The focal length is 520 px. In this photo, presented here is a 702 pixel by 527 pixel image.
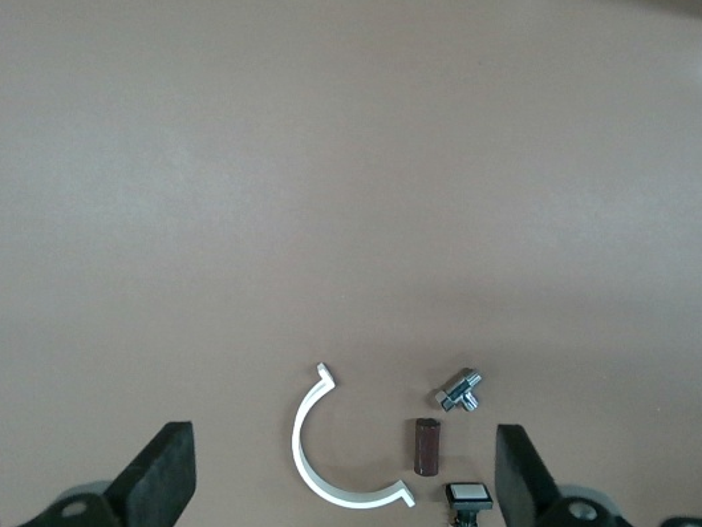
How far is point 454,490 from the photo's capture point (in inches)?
24.06

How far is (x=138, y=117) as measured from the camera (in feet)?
1.922

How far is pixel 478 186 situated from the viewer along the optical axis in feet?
1.990

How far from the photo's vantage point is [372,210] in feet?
1.977

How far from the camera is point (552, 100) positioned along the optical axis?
23.80 inches

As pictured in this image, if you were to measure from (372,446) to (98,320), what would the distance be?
0.349 metres

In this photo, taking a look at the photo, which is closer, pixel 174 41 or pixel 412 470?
pixel 174 41

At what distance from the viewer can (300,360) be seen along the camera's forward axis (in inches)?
23.97

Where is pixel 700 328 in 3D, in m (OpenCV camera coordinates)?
(0.444, 0.083, 0.629)

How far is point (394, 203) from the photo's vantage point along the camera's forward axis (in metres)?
0.603

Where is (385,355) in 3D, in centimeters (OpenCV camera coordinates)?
(4.1, 10.9, 61.3)

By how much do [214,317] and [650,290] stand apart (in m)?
0.534

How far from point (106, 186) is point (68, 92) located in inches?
4.37

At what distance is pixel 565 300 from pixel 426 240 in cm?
18.9

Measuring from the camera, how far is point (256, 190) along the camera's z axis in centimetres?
59.6

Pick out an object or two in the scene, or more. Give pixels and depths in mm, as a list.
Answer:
- small brown block (426,446): 595 mm
- metal fitting (459,392): 601 mm
